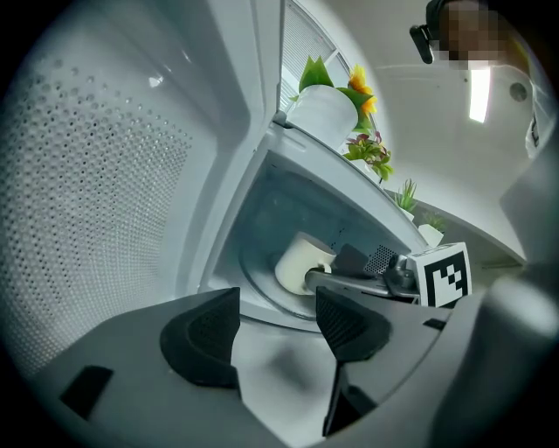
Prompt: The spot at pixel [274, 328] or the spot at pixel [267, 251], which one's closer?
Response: the spot at pixel [274, 328]

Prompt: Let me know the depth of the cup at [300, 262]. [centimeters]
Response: 20.9 centimetres

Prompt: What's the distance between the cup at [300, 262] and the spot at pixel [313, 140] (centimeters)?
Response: 17.3 centimetres

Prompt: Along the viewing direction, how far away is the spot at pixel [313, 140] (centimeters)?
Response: 11.9 centimetres

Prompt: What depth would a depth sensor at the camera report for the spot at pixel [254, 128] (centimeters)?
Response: 7.5 centimetres

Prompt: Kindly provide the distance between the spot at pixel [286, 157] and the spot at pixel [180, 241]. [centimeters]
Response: 11.7 centimetres

